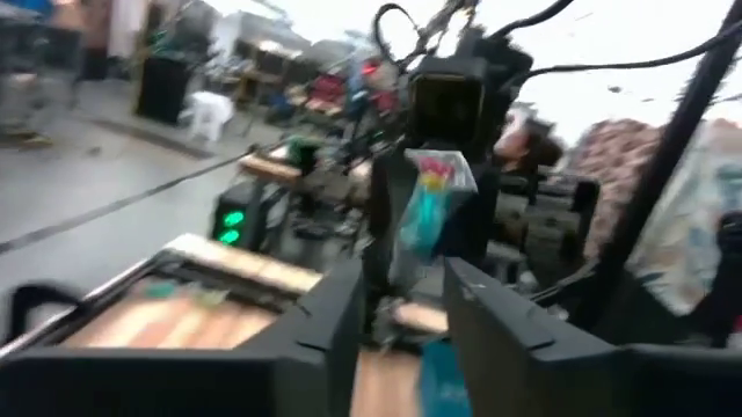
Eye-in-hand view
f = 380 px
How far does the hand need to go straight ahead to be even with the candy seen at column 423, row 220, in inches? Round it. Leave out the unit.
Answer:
3
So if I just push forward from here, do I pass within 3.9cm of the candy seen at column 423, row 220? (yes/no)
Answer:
yes
